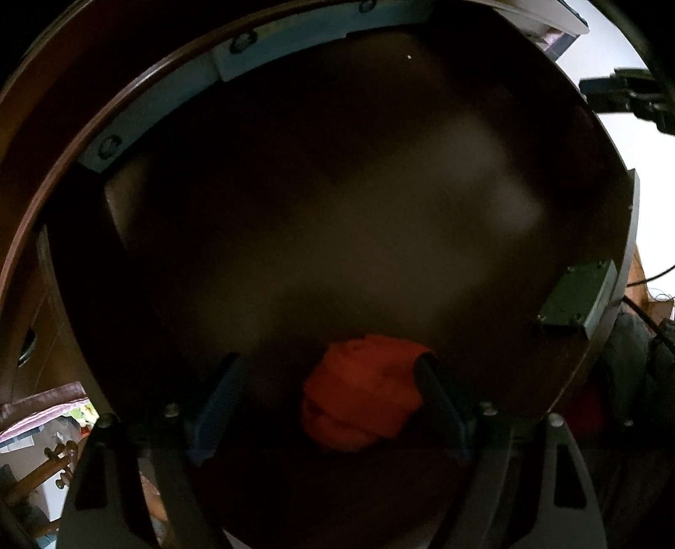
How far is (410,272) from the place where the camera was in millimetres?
132

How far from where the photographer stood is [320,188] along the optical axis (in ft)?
0.424

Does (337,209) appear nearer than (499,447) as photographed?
No

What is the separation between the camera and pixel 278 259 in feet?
0.423

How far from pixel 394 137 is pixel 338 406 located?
14.8cm

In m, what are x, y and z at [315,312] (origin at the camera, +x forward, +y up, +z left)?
(0.130, -0.012, 0.007)

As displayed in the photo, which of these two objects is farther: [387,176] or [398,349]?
[387,176]

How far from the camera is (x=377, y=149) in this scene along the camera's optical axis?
13.2 centimetres

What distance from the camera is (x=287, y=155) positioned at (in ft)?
0.420

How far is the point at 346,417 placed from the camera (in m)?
0.096

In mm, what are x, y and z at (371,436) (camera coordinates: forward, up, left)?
(99, -65, -18)

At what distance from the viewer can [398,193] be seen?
0.436 ft

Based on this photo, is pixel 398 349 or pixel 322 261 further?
pixel 322 261

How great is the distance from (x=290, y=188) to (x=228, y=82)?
105 mm

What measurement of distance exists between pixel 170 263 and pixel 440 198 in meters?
0.159

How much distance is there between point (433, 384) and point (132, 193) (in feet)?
0.640

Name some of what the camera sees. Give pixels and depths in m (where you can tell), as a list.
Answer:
- dark wooden drawer (337, 211): 0.130 m
- red underwear (363, 405): 0.097 m
- small green bracket (578, 300)
- pale metal rail (168, 105): 0.121 m

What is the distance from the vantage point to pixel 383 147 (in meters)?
0.133
